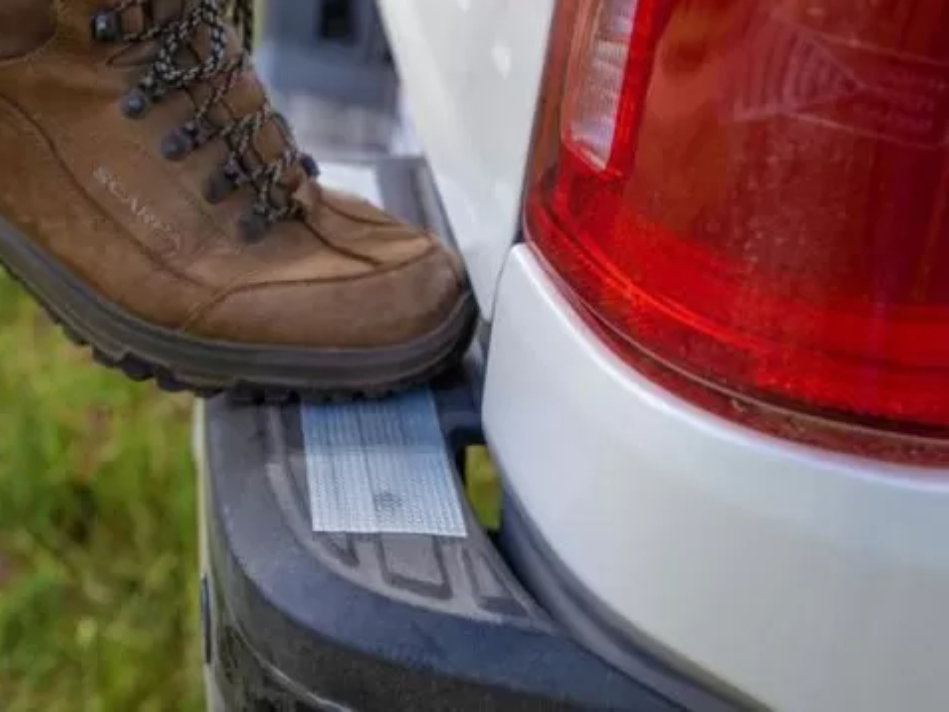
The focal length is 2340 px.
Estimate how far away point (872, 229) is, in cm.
69.5
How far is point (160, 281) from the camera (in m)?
0.896
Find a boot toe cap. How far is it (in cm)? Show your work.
Pixel: (343, 307)
Edge pixels: (189, 329), (466, 291)
Span in pixels = √((466 - 189)² + (329 - 291)²) = 280 px
Real span ≈ 10.5 cm
Depth = focal length × real span / span in pixels = 2340 × 10.5 / 280 = 87.8 cm
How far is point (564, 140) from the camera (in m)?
0.766
